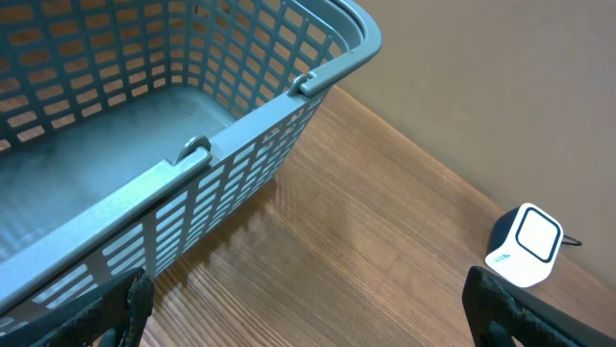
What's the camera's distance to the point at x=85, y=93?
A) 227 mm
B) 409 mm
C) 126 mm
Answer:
B
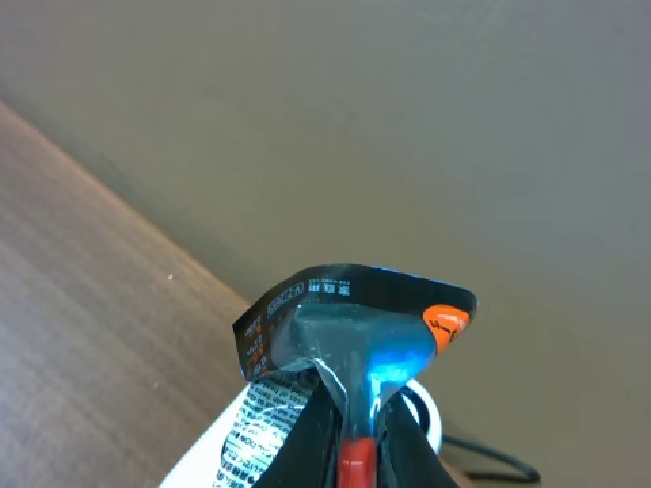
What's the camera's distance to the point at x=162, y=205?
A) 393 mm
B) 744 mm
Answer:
A
